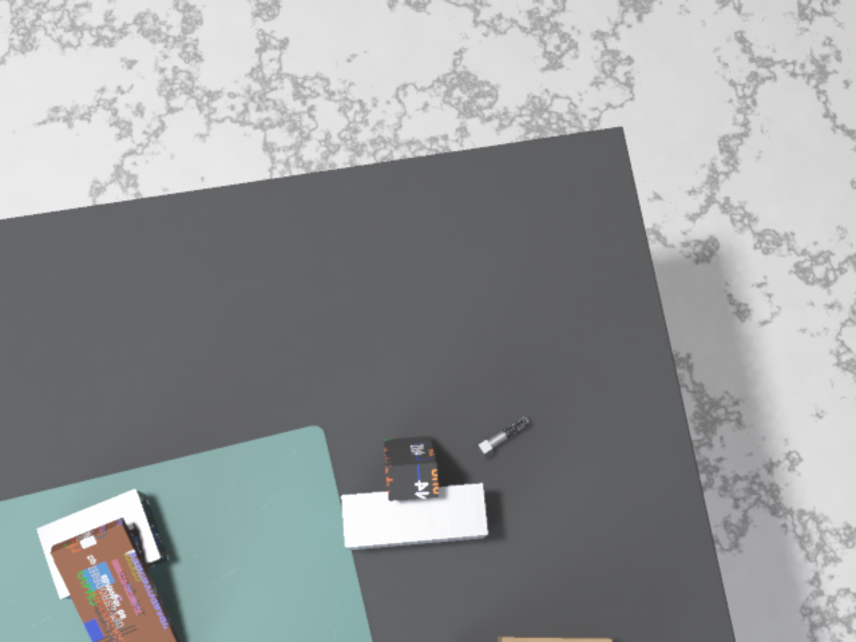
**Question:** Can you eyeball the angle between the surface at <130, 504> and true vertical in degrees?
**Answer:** about 90°

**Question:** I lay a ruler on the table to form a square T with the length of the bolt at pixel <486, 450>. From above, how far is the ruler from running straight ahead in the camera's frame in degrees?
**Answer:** about 33°

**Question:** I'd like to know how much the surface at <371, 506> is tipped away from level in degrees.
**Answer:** about 0°

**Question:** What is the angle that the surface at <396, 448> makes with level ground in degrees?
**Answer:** about 67°

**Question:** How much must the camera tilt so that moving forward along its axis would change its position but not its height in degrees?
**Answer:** about 76°

